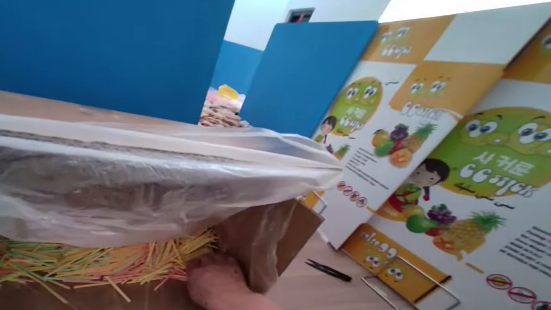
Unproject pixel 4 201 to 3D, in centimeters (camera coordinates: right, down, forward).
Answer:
(-13.6, 2.7, 13.4)

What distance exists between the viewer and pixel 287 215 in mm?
373

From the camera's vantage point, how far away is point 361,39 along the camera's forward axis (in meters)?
1.339

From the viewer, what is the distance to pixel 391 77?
0.849 m

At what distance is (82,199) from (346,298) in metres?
0.583

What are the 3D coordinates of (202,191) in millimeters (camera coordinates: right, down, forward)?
(-48, 31, 206)

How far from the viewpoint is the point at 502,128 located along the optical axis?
0.631 m

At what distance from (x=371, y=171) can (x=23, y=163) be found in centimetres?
71.7

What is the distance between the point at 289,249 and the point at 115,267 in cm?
27.2

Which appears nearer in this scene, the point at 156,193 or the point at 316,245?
the point at 156,193

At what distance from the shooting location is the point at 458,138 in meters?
0.677

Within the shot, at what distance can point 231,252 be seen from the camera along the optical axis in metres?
0.451

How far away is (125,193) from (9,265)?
0.367 metres

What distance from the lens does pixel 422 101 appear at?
73.4 centimetres

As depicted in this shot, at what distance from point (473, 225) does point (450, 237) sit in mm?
48

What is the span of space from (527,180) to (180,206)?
22.99 inches

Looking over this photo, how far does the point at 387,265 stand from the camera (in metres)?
0.688

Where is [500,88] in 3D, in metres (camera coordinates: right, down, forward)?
(0.343, -0.122, 0.635)

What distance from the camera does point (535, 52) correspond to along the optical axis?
2.042 ft
